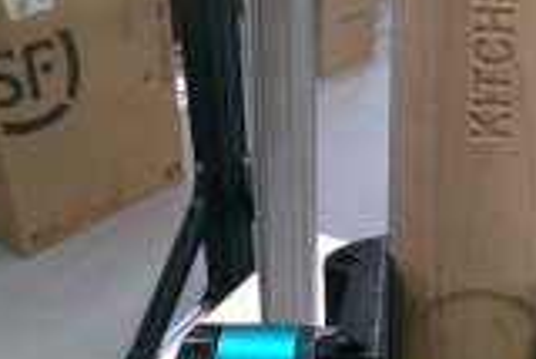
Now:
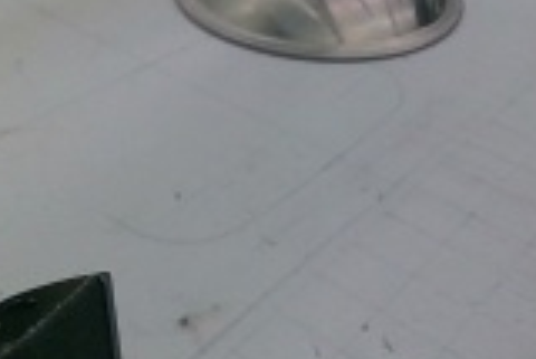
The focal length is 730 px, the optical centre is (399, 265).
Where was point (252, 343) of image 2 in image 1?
out of view
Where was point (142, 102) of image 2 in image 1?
out of view
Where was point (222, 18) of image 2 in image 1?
out of view
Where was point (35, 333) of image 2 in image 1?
on the gripper
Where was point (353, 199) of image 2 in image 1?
out of view
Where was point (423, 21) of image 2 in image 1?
out of view
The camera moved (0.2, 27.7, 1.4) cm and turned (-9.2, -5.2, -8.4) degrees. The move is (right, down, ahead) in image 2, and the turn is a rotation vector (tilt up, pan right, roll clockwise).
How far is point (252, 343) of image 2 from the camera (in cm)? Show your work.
In image 1: out of view, so can't triangulate
Depth by eye ≈ 20.8 cm
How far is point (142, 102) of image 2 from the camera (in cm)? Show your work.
In image 1: out of view, so can't triangulate
Depth by eye ≈ 28.8 cm
